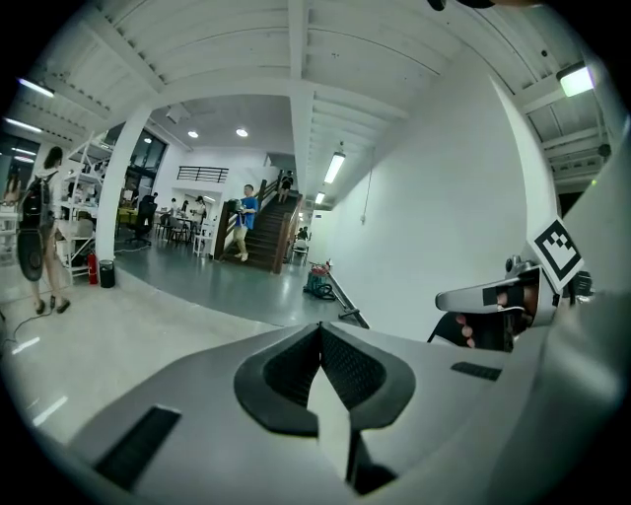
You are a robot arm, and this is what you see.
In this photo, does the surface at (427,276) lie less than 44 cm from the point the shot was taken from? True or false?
false
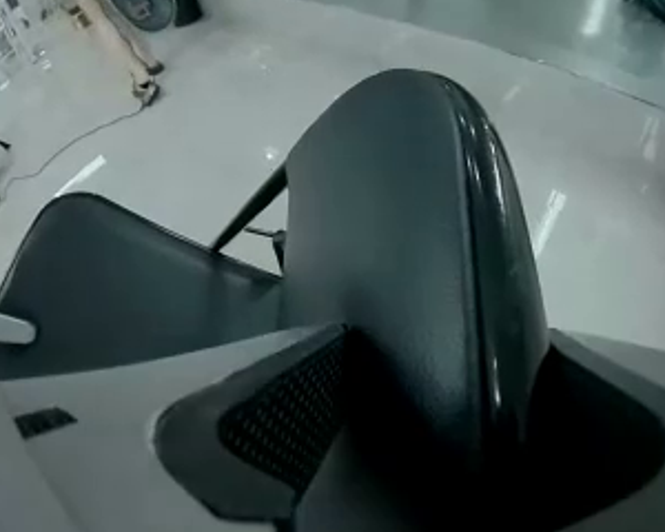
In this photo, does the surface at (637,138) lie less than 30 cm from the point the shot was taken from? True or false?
false
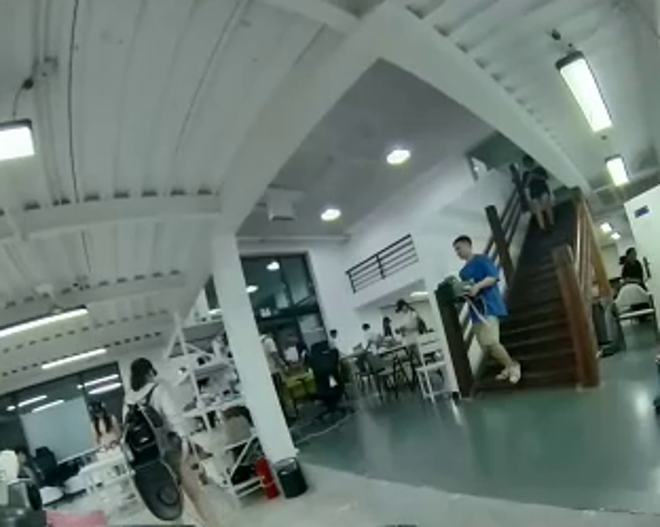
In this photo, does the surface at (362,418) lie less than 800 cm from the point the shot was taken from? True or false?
true
